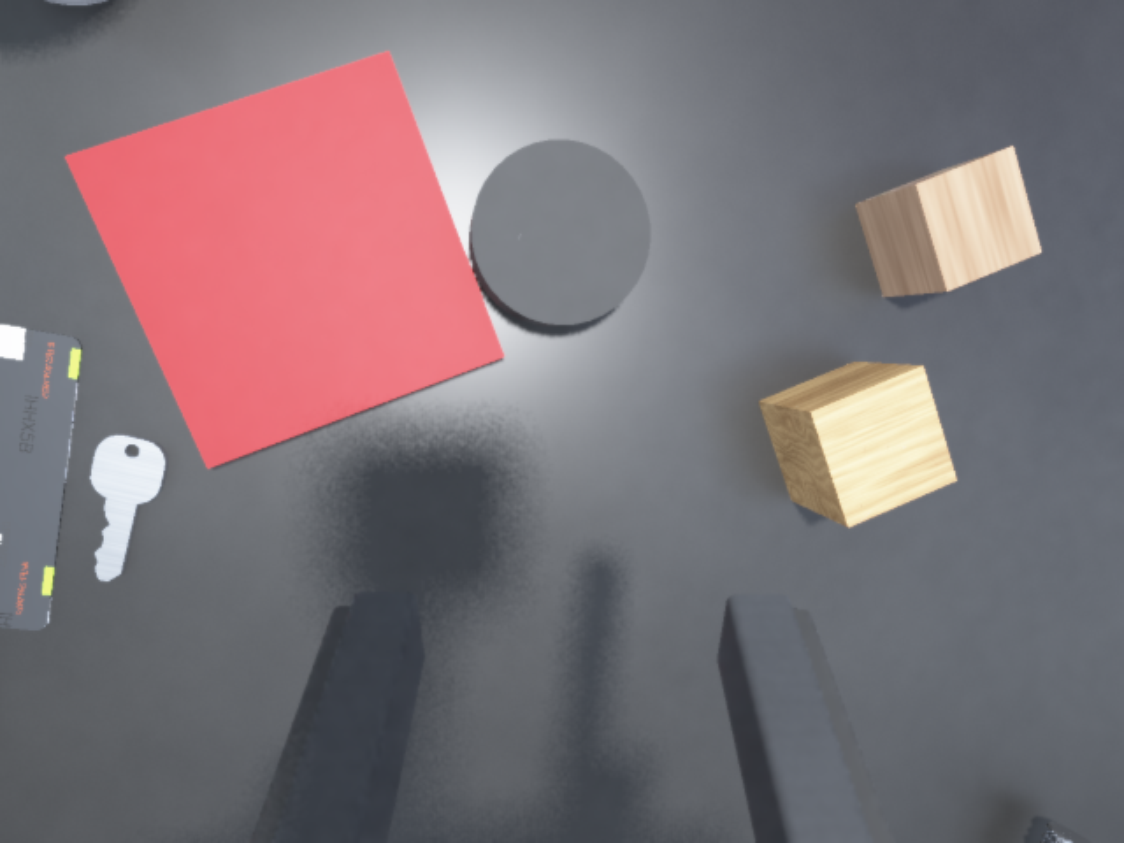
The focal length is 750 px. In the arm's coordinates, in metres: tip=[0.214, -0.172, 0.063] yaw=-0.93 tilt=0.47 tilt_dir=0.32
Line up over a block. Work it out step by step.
Block: at (951, 227)
Going straight down, the gripper lands at: (497, 455)
Offset right in the picture ≈ 0.127 m
Offset up in the picture ≈ 0.068 m
Picture right, in the arm's axes = (cos(yaw), sin(yaw)) = (cos(-0.93), sin(-0.93)) = (0.598, -0.802)
Picture up, in the arm's axes = (-sin(yaw), cos(yaw)) = (0.802, 0.598)
Move = offset right × picture right + offset up × picture up = 0.127 × (0.598, -0.802) + 0.068 × (0.802, 0.598) = (0.130, -0.061) m
Target = tip + move = (0.214, -0.172) + (0.130, -0.061) = (0.344, -0.233) m
Length of the move = √(0.130² + (-0.061)²) = 0.144 m
Lined up to begin with (within 0.02 m)? 0.144 ≥ 0.02, so no
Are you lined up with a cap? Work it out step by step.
Cap: at (559, 234)
Going straight down, the gripper lands at: (497, 455)
Offset right in the picture ≈ 0.016 m
Offset up in the picture ≈ 0.064 m
Picture right, in the arm's axes = (cos(yaw), sin(yaw)) = (cos(-0.93), sin(-0.93)) = (0.598, -0.802)
Picture up, in the arm's axes = (-sin(yaw), cos(yaw)) = (0.802, 0.598)
Move = offset right × picture right + offset up × picture up = 0.016 × (0.598, -0.802) + 0.064 × (0.802, 0.598) = (0.061, 0.025) m
Target = tip + move = (0.214, -0.172) + (0.061, 0.025) = (0.275, -0.147) m
Length of the move = √(0.061² + 0.025²) = 0.066 m
Lined up (within 0.02 m)? 0.066 ≥ 0.02, so no
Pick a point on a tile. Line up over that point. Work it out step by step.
Tile: at (288, 257)
Going straight down, the gripper lands at: (497, 455)
Offset right in the picture ≈ -0.059 m
Offset up in the picture ≈ 0.058 m
Picture right, in the arm's axes = (cos(yaw), sin(yaw)) = (cos(-0.93), sin(-0.93)) = (0.598, -0.802)
Picture up, in the arm's axes = (-sin(yaw), cos(yaw)) = (0.802, 0.598)
Move = offset right × picture right + offset up × picture up = -0.059 × (0.598, -0.802) + 0.058 × (0.802, 0.598) = (0.011, 0.082) m
Target = tip + move = (0.214, -0.172) + (0.011, 0.082) = (0.225, -0.090) m
Length of the move = √(0.011² + 0.082²) = 0.083 m
Lined up to begin with (within 0.02 m)? 0.083 ≥ 0.02, so no
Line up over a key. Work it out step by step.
Key: at (125, 492)
Going straight down, the gripper lands at: (497, 455)
Offset right in the picture ≈ -0.107 m
Offset up in the picture ≈ -0.009 m
Picture right, in the arm's axes = (cos(yaw), sin(yaw)) = (cos(-0.93), sin(-0.93)) = (0.598, -0.802)
Picture up, in the arm's axes = (-sin(yaw), cos(yaw)) = (0.802, 0.598)
Move = offset right × picture right + offset up × picture up = -0.107 × (0.598, -0.802) + (-0.009) × (0.802, 0.598) = (-0.071, 0.080) m
Target = tip + move = (0.214, -0.172) + (-0.071, 0.080) = (0.143, -0.092) m
Length of the move = √((-0.071)² + 0.080²) = 0.107 m
Lined up to begin with (within 0.02 m)? 0.107 ≥ 0.02, so no
